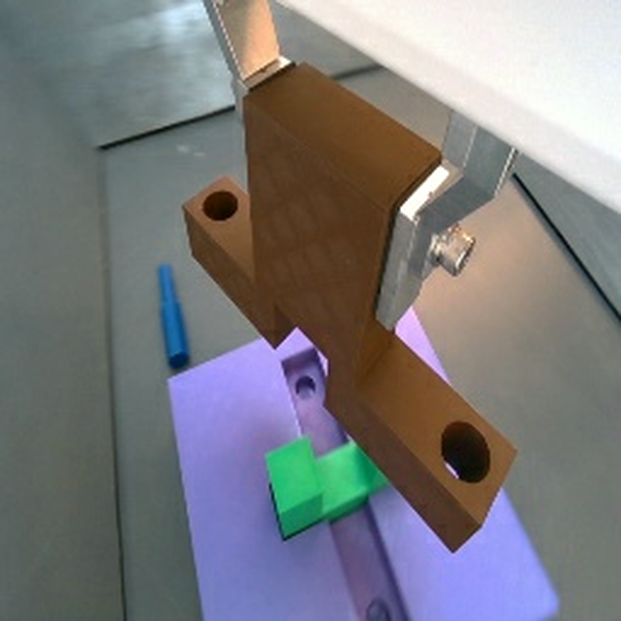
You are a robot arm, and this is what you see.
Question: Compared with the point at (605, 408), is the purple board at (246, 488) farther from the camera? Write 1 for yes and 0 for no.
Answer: 0

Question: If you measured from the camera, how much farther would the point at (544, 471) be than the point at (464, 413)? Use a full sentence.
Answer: Compared with the point at (464, 413), the point at (544, 471) is farther from the lens by 183 mm.

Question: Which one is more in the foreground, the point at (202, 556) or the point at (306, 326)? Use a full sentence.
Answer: Out of the point at (202, 556) and the point at (306, 326), closest to the camera is the point at (306, 326).

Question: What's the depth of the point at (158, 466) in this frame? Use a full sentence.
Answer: The camera is separated from the point at (158, 466) by 358 mm.

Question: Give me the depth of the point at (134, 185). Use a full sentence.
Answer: The camera depth at the point at (134, 185) is 528 mm.

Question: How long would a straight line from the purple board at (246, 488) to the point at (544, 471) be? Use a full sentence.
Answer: The distance from the purple board at (246, 488) to the point at (544, 471) is 272 mm.

